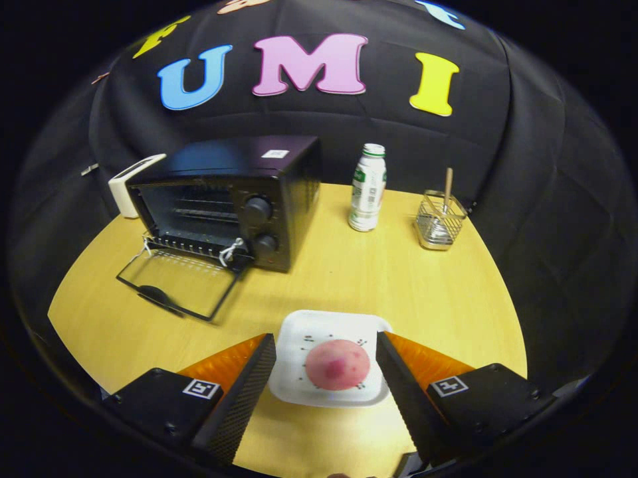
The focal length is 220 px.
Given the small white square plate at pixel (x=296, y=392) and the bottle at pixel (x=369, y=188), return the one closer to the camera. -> small white square plate
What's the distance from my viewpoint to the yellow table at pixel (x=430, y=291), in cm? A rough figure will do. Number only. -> 32
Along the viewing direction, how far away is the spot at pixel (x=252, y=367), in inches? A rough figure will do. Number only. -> 4
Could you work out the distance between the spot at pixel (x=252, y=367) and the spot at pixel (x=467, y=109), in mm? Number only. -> 945
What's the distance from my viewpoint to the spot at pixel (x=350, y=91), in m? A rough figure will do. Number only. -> 0.53
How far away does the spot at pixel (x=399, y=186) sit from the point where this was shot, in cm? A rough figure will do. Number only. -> 77
